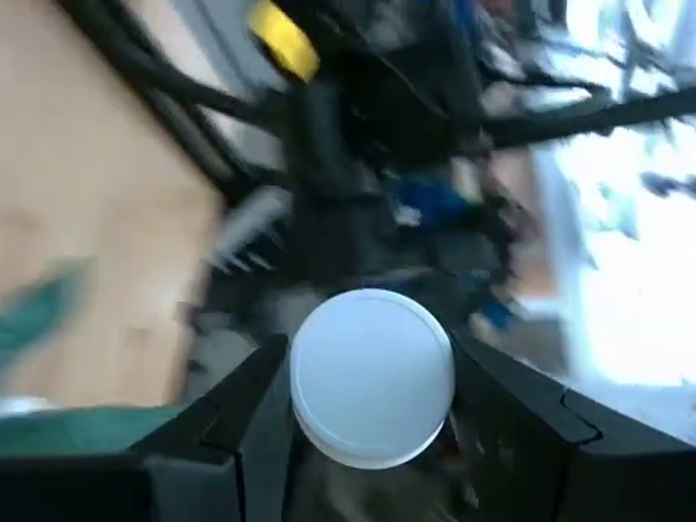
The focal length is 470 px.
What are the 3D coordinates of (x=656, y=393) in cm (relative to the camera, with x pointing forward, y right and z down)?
(251.6, 160.1, 69.2)

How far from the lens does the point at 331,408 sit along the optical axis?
0.313 feet

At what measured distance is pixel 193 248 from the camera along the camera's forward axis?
0.626 meters

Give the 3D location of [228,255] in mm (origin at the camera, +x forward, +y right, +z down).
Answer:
(691, -179, -7)

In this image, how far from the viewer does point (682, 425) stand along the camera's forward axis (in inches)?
92.30

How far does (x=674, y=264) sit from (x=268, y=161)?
132.89 inches

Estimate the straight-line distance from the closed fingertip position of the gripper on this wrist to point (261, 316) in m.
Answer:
0.202

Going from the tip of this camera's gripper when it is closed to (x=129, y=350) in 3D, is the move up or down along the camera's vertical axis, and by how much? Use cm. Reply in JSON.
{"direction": "down", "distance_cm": 7.6}

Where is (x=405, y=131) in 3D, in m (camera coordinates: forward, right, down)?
(0.288, 0.034, -0.079)

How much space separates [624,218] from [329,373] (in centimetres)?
385.7

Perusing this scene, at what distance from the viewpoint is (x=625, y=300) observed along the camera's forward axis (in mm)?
3300

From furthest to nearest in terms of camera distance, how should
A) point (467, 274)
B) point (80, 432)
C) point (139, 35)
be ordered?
1. point (139, 35)
2. point (467, 274)
3. point (80, 432)

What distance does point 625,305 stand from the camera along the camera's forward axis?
10.797 feet

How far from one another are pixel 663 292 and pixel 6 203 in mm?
3700

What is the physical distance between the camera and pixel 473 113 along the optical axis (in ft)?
0.897

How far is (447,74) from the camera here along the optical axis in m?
0.275

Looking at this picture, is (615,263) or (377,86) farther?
(615,263)

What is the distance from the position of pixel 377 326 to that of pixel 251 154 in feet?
2.269

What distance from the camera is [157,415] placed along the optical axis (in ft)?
0.839

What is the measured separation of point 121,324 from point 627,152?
3803 mm

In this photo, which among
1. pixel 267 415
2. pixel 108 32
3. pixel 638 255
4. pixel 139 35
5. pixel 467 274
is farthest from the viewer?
pixel 638 255

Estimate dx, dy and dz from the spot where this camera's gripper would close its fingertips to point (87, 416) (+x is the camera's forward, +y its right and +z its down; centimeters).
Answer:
(11.7, -13.5, 5.8)

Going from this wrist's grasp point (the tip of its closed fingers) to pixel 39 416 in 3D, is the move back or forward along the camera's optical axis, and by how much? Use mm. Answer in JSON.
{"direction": "forward", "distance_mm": 112}

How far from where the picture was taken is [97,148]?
48.2 centimetres

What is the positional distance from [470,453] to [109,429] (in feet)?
0.666

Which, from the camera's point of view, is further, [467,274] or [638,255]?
[638,255]
